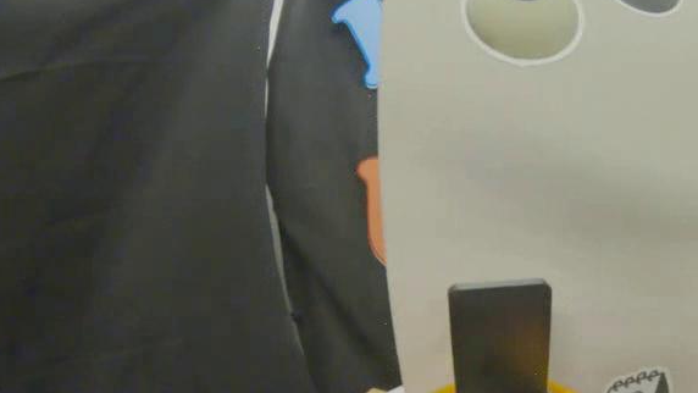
Operator: I'd like the distance from the camera to the spot at column 276, row 304. Report lengths in cm.
Robot: 100.3 cm
Operator: The spot at column 344, row 300 closer than 140 cm to the lens?
Robot: Yes
Operator: If I drew a straight line from the spot at column 276, row 304 to the spot at column 344, row 300, how long would it be? Report lengths in cm.
Robot: 19.1 cm
Operator: Distance of the spot at column 681, row 167 from camera < 20 cm?
Robot: Yes
Operator: Quick one: the spot at column 310, row 118 nearer the lens than the spot at column 528, row 370?
Robot: No
Operator: What is the depth value of the spot at column 295, row 46? Report lengths in cm.
Robot: 104.5 cm
Operator: Estimate the camera's range to the spot at column 508, row 260. Report lengths in cm.
Robot: 12.1 cm
Operator: How far apart are the spot at column 681, row 167 and the spot at column 528, row 370 in real space, point to point? Report lengths in cm.
Robot: 10.2 cm
